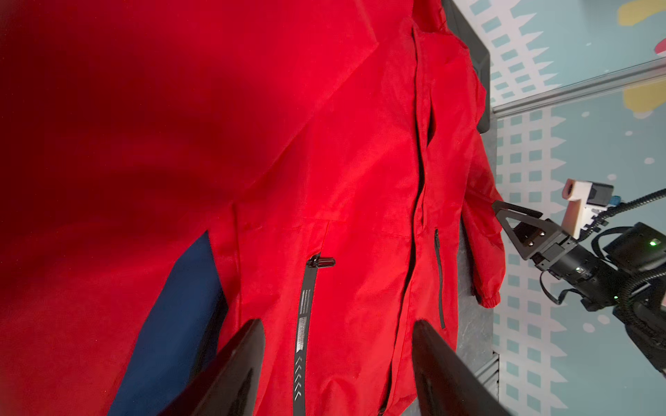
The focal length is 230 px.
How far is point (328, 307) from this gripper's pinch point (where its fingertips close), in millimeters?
155

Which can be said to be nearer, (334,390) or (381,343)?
(334,390)

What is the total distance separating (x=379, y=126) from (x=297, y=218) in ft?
0.449

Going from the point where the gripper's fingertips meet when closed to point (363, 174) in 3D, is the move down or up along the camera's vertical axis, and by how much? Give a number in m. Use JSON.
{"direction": "up", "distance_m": 0.077}

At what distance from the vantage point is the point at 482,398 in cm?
6.0

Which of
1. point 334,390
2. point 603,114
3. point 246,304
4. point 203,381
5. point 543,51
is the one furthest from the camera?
point 603,114

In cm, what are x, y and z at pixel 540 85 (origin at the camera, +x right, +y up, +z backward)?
(58.0, 31.1, -65.9)

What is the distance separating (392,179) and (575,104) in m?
0.758

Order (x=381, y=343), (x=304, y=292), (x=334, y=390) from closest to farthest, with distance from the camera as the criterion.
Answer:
(x=304, y=292) → (x=334, y=390) → (x=381, y=343)

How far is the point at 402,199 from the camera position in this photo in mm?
282

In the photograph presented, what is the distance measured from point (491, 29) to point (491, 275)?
513 millimetres

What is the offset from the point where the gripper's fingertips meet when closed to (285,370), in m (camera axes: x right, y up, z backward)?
(-0.047, -0.095, -0.119)

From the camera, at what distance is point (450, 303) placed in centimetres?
47.4

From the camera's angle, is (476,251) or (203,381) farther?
(476,251)

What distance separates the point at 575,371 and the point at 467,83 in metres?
0.747

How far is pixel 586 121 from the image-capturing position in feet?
2.087

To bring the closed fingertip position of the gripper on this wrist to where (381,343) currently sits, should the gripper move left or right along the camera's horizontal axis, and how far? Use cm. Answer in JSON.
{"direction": "right", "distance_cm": 5.6}

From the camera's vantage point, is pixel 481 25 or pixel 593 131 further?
pixel 593 131

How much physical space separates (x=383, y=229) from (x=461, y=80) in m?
0.273

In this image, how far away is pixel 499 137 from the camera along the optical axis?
79.3cm

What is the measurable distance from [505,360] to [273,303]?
86.2 centimetres

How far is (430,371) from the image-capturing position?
7.3cm

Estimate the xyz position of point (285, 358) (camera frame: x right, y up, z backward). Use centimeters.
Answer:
(-4.7, -13.5, -21.3)

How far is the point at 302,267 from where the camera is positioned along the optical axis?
0.203m

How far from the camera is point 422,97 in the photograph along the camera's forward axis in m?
0.320

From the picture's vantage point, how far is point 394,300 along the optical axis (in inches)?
11.87

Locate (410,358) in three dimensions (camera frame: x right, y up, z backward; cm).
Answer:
(11.4, -22.5, -35.6)
